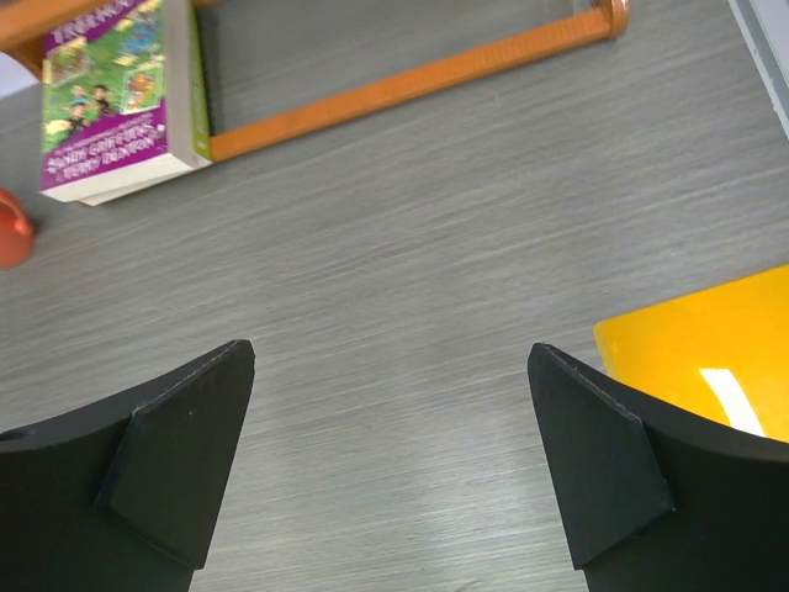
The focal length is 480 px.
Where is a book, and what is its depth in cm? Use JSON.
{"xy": [125, 122], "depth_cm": 37.8}
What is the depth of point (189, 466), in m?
0.10
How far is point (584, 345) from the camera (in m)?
0.33
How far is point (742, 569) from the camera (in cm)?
6.2
